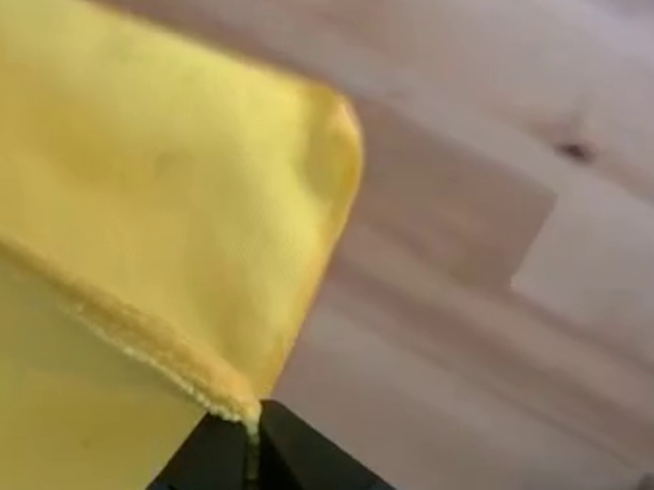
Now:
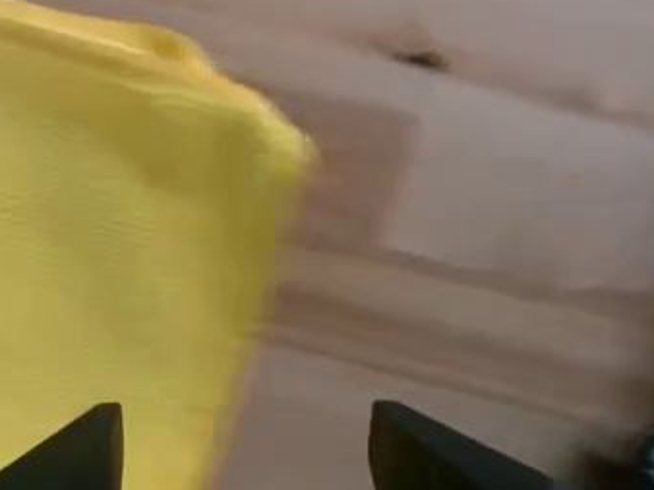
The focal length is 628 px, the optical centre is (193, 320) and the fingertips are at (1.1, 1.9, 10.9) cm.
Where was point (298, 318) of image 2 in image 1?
[432, 330]
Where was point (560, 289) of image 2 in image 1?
[649, 360]
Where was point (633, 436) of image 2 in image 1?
out of view
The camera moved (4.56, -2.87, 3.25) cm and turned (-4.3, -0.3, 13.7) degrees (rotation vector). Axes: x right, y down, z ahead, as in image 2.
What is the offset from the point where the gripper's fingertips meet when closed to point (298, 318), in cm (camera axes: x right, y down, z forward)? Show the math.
Match in image 1: (432, 330)
Lens distortion: small
Without the rotation = (432, 330) rotated by (4.3, 0.3, -13.7) degrees = (427, 225)
Shift in x = 427 − 298 = 129 px
Pixels from centre = 427 − 193 = 234 px
Depth = (focal length × move right − pixels from centre × move ahead) / shift = (628 × 4.56 − 234 × 3.25) / 129 = (2863.68 − 760.5) / 129 = 2103.18 / 129 = 16.3 cm
Right of the camera = (x − centre x) × depth / focal length = (298 − 193) × 16.3 / 628 = 2.7 cm
Down from the camera = (y − centre y) × depth / focal length = (318 − 320) × 16.3 / 628 = -0.1 cm
Offset = (right, down, depth) − fingertips = (2.7, -0.1, 16.3) − (1.1, 1.9, 10.9) = (1.6, -2.0, 5.4) cm
Between the fingers? no
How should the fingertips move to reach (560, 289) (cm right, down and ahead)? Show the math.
Match in image 1: (649, 360)
Lens distortion: small
Without the rotation = (649, 360) rotated by (4.3, 0.3, -13.7) degrees = (647, 203)
Shift in x = 647 − 560 = 87 px
Pixels from centre = 647 − 193 = 454 px
Depth = (focal length × move right − pixels from centre × move ahead) / shift = (628 × 4.56 − 454 × 3.25) / 87 = (2863.68 − 1475.5) / 87 = 1388.18 / 87 = 16.0 cm
Right of the camera = (x − centre x) × depth / focal length = (560 − 193) × 16.0 / 628 = 9.4 cm
Down from the camera = (y − centre y) × depth / focal length = (289 − 320) × 16.0 / 628 = -0.8 cm
Offset = (right, down, depth) − fingertips = (9.4, -0.8, 16.0) − (1.1, 1.9, 10.9) = (8.3, -2.7, 5.1) cm
Between the fingers? no
